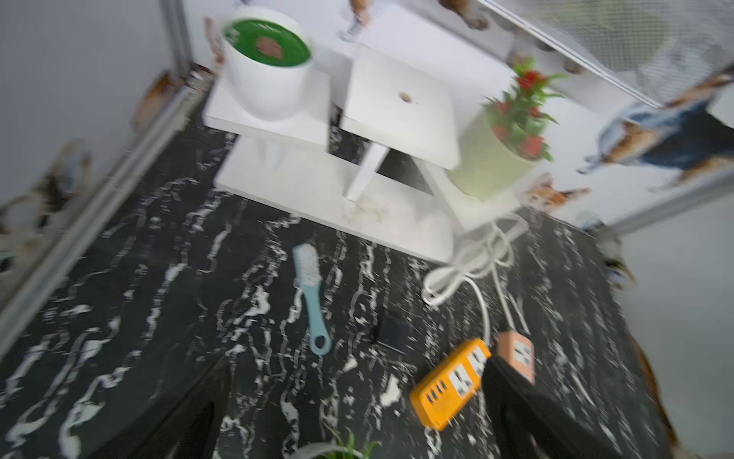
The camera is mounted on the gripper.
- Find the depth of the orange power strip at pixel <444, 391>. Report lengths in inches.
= 15.3
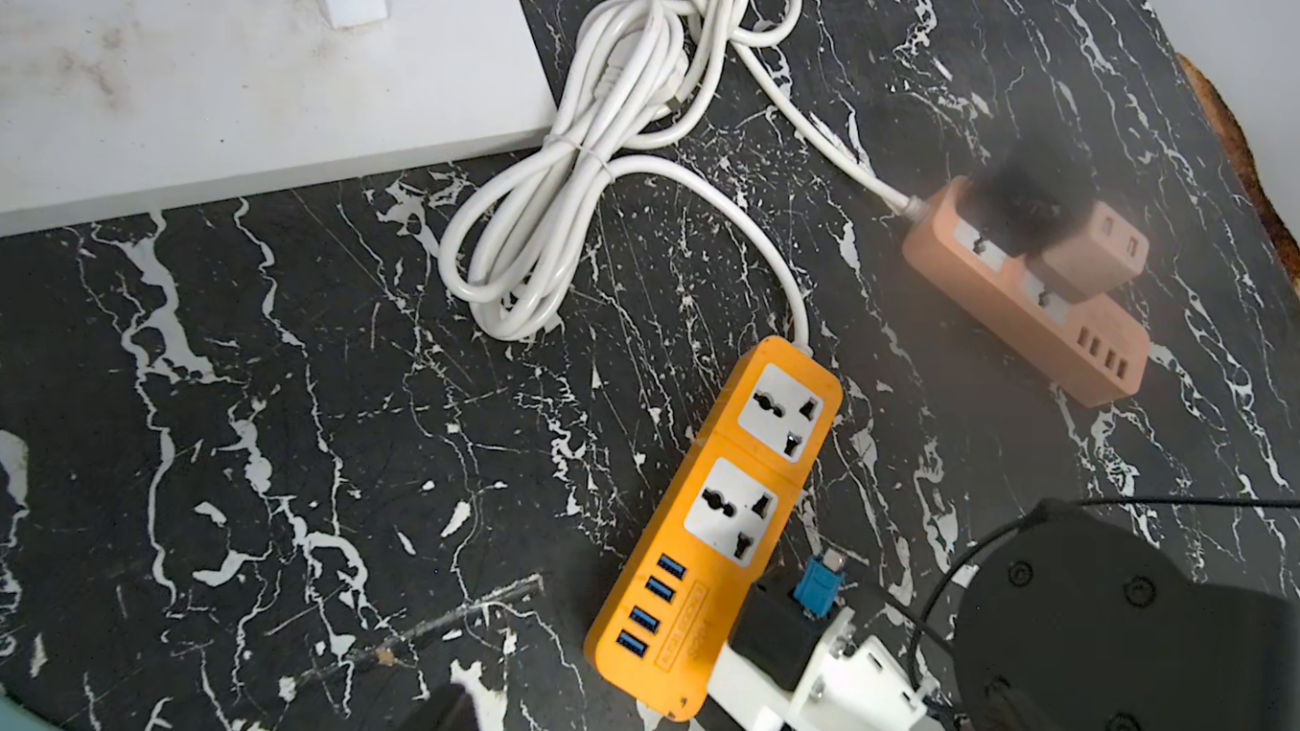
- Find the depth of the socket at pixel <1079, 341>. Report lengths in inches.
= 14.7
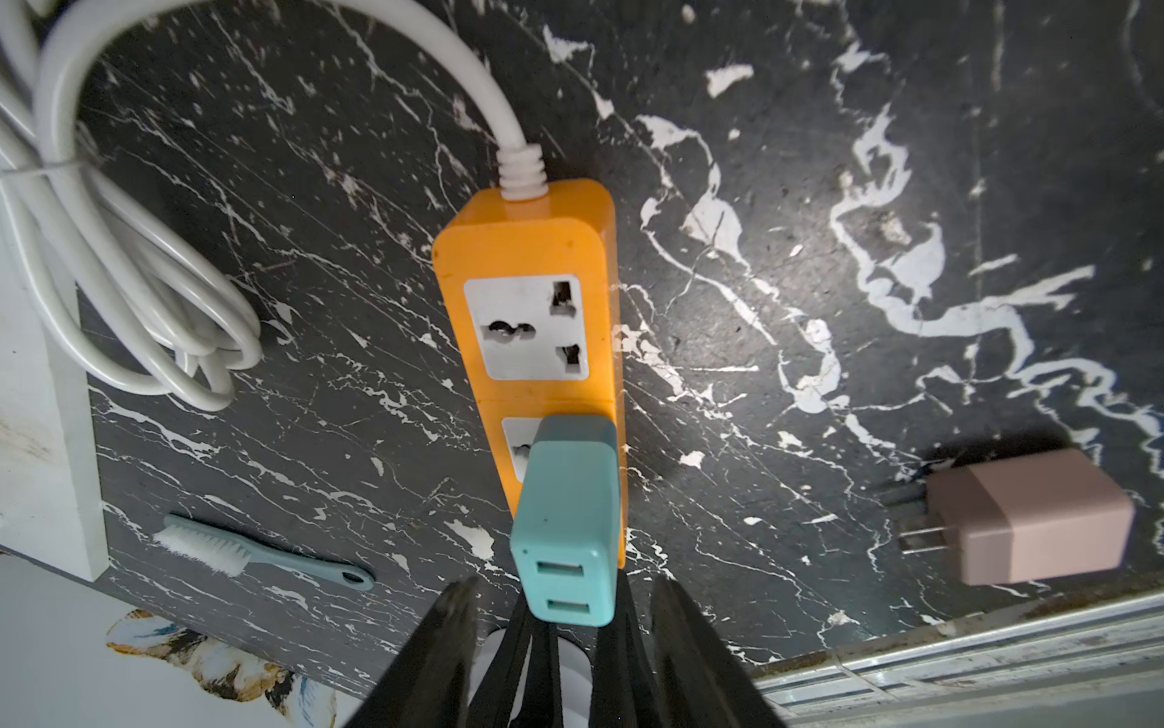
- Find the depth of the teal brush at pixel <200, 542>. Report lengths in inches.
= 11.6
